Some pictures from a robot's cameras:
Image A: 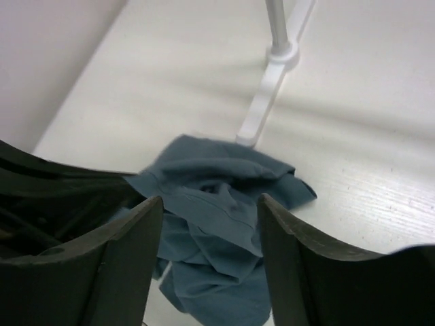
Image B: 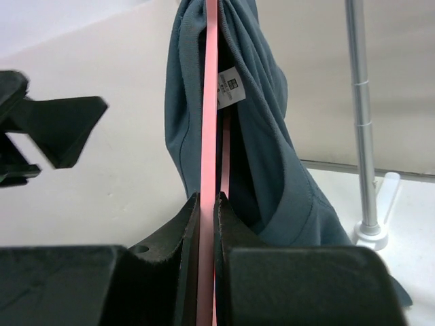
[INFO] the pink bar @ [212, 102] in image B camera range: 15 cm.
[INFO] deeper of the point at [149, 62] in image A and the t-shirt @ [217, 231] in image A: The point at [149, 62] in image A.
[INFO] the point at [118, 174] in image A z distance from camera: 24 cm.
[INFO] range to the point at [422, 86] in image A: 39 cm.
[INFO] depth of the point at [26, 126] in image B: 24 cm.
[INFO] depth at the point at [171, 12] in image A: 65 cm.
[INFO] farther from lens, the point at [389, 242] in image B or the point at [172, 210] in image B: The point at [172, 210] in image B.
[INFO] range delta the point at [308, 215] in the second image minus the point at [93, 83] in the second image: -45 cm.
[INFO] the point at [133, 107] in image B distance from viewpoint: 74 cm.
